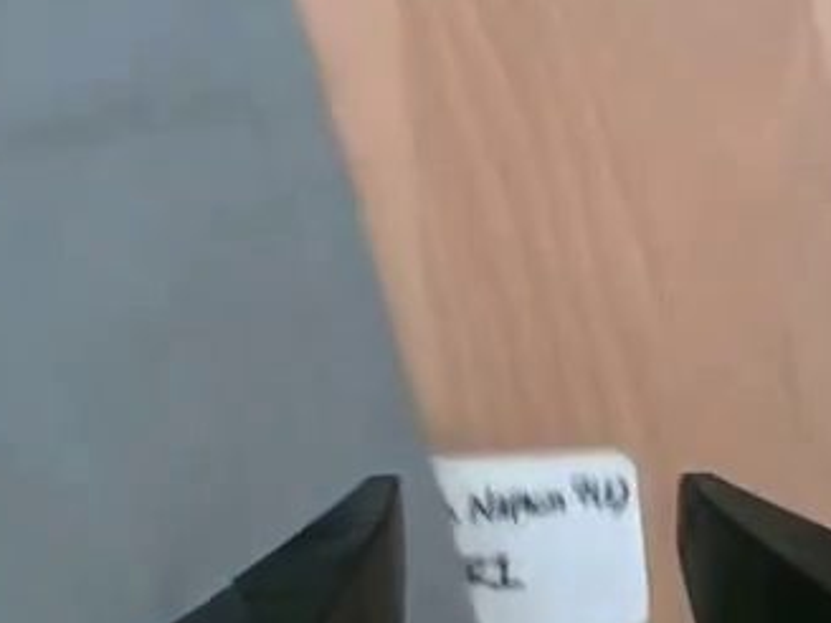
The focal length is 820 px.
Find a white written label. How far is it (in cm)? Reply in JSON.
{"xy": [545, 548], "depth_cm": 15.4}
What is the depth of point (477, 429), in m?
0.156
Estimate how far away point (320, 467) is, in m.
0.150
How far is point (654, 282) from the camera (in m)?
0.167
